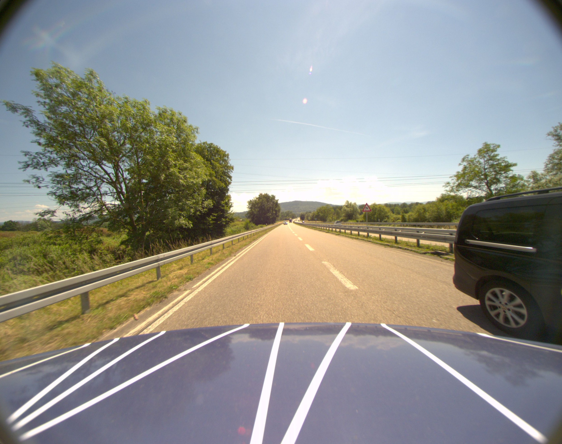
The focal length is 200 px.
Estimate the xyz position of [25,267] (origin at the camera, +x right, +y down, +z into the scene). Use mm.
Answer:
(-18699, 3119, 14349)

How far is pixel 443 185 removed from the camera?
3180 cm

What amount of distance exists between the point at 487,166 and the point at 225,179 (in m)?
35.8

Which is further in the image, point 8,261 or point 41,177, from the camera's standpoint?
point 8,261

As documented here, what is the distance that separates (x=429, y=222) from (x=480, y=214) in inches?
29.0

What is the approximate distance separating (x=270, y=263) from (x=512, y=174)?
40509 millimetres

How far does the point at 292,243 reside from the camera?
584 inches

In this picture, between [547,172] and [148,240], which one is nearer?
[148,240]

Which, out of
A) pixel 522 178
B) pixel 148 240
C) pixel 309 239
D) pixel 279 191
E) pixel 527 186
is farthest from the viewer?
pixel 279 191

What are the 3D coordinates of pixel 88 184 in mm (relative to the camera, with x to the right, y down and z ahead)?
(-9588, -1965, 9767)

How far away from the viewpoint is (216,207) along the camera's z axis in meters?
19.3

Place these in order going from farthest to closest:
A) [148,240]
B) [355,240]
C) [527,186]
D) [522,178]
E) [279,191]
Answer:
[279,191] → [522,178] → [527,186] → [355,240] → [148,240]

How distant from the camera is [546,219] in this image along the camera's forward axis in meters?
3.10

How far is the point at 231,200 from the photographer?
2263 cm

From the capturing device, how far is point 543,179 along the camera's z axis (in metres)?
21.1

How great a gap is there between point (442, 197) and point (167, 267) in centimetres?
9018

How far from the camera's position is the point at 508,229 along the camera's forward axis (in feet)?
9.89

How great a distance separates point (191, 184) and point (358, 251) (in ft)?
33.7

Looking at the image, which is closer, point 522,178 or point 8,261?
point 8,261

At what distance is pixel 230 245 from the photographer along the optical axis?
569 inches

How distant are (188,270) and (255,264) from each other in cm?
238

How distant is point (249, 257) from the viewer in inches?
368

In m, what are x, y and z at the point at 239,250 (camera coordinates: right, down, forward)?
(-2.57, 1.54, 11.75)
